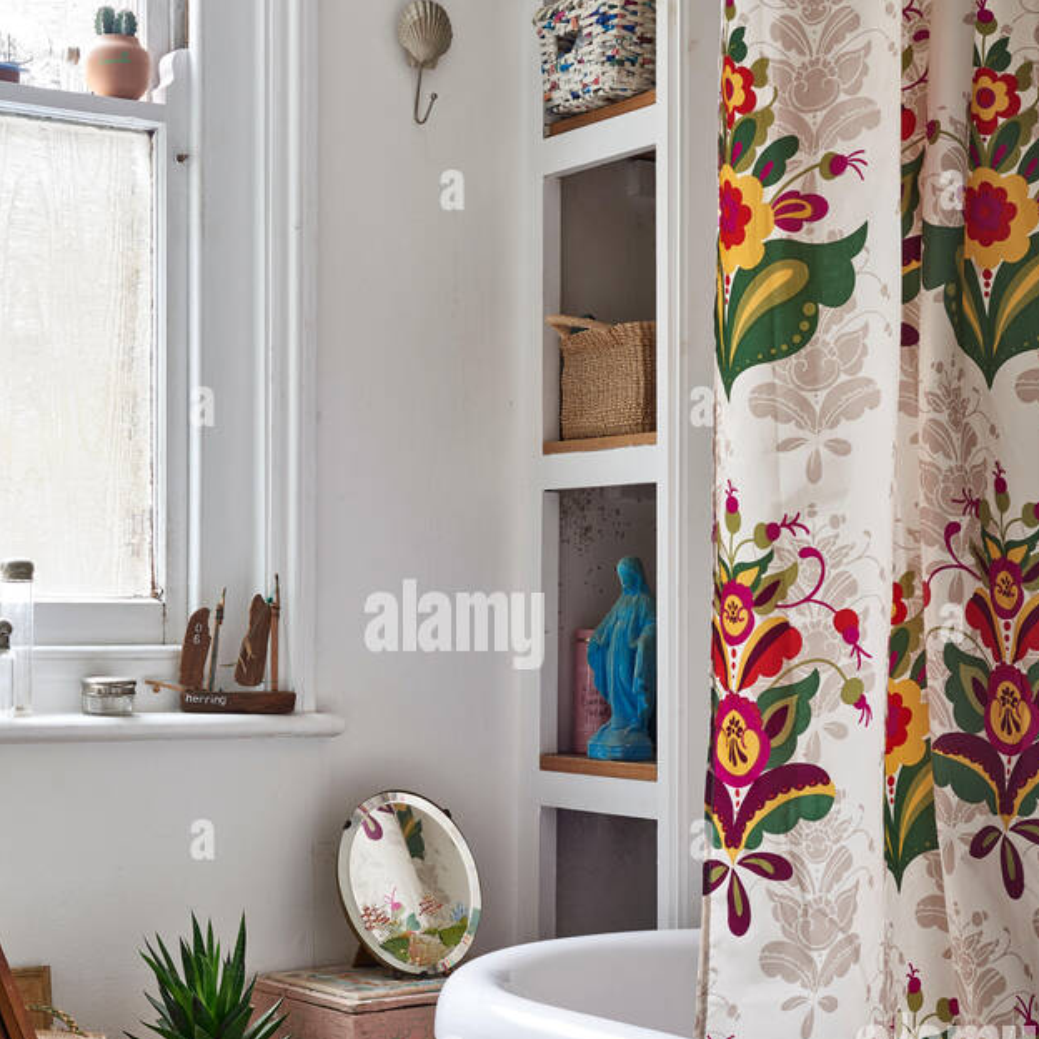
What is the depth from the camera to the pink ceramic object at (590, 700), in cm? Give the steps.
Edge pixels: (586, 629), (586, 755)
Actual span parallel to the image plane ~ 17.8 cm
Span in the image = 755 - 629 = 126 px
Focal length ~ 1920 px
Distance from the camera = focal length * actual span / span in the image = 1920 * 17.8 / 126 = 271.2 cm
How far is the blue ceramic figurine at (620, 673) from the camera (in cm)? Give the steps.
Edge pixels: (620, 560), (620, 761)
Actual span parallel to the image plane ~ 27.2 cm
Span in the image = 761 - 560 = 201 px
Distance from the camera = focal length * actual span / span in the image = 1920 * 27.2 / 201 = 259.8 cm
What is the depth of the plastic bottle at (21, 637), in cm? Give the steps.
Edge pixels: (17, 560), (17, 715)
Actual span parallel to the image plane ~ 19.1 cm
Span in the image = 715 - 560 = 155 px
Distance from the camera = focal length * actual span / span in the image = 1920 * 19.1 / 155 = 236.6 cm
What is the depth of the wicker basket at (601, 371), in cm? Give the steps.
Edge pixels: (588, 317), (588, 440)
Actual span parallel to the image plane ~ 16.6 cm
Span in the image = 440 - 317 = 123 px
Distance from the camera = focal length * actual span / span in the image = 1920 * 16.6 / 123 = 259.1 cm
